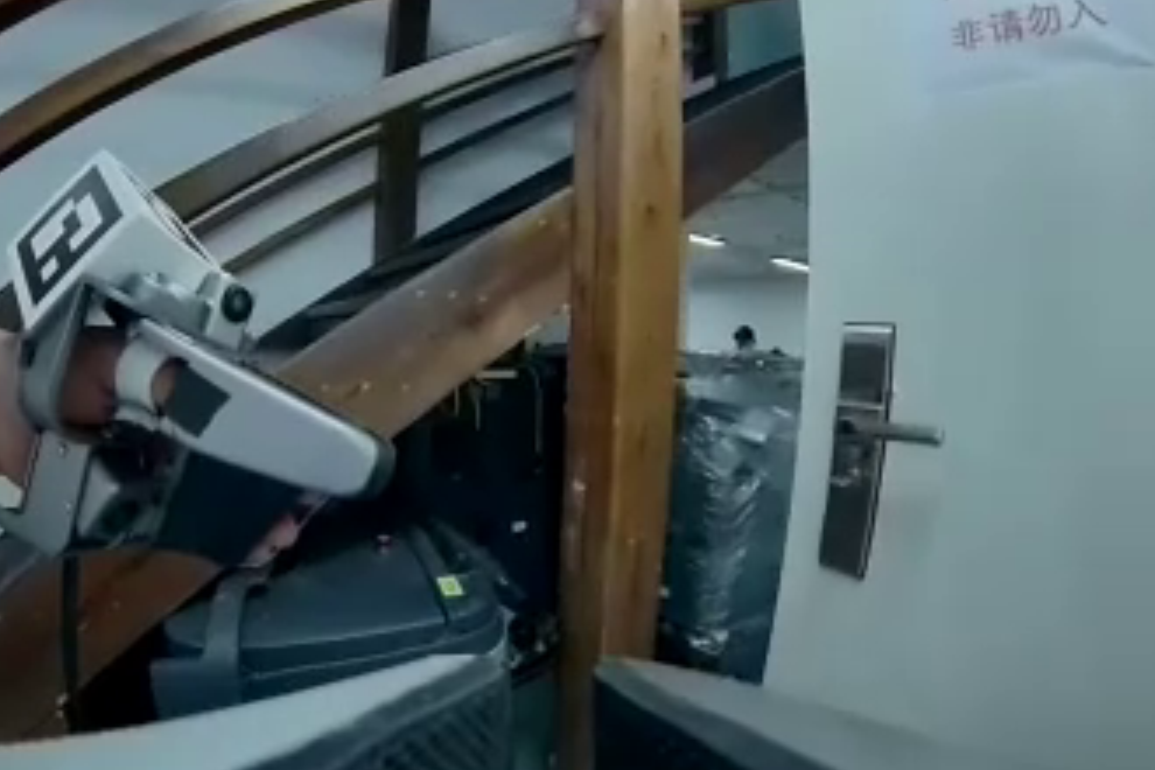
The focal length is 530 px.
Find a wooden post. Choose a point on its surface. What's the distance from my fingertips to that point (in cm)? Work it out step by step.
Where the fingertips would meet: at (509, 648), depth ≈ 10.7 cm
Wooden post: at (628, 232), depth ≈ 85.0 cm
Forward = object depth - fingertip depth = 85.0 - 10.7 = 74.3 cm
Right of the fingertips ≈ 15.1 cm
Down from the fingertips ≈ -33.1 cm
Distance = √(forward² + right² + down²) = √(74.3² + 15.1² + (-33.1)²) = 82.7 cm
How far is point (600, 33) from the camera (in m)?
0.82
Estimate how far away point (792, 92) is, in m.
1.30
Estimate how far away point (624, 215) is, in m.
0.84
